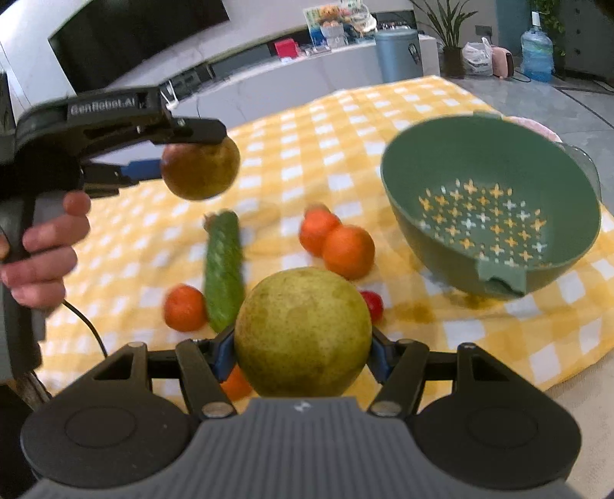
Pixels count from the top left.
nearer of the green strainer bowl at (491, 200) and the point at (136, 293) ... The green strainer bowl at (491, 200)
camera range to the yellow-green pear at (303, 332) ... 9.4 centimeters
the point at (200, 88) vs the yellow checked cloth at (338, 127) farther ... The point at (200, 88)
